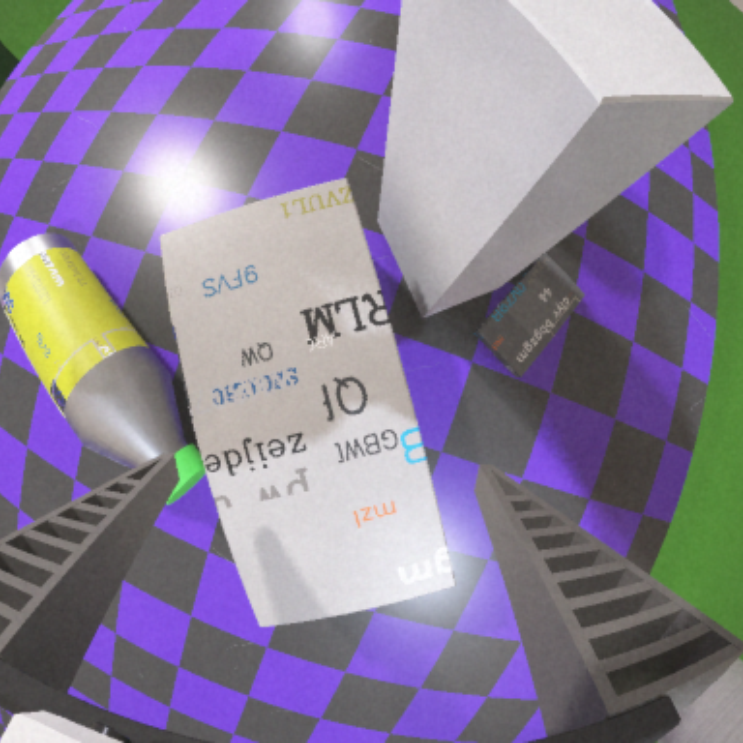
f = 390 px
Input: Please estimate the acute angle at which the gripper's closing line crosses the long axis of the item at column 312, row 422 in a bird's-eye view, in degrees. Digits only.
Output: 74
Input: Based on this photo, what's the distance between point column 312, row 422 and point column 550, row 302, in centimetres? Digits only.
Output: 15.0
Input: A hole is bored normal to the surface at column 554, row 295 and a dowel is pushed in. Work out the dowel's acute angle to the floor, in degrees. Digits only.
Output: 90
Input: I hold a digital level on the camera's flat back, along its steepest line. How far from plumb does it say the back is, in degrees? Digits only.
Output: 86
